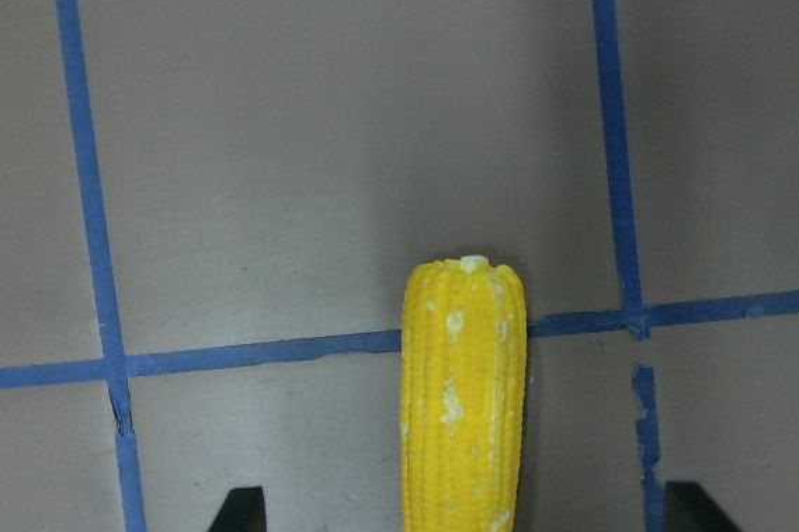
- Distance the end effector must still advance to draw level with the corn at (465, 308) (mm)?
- 95 millimetres
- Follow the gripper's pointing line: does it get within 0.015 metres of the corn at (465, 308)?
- no
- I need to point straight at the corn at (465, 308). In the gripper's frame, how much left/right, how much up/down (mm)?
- right by 9 millimetres, then up by 32 millimetres
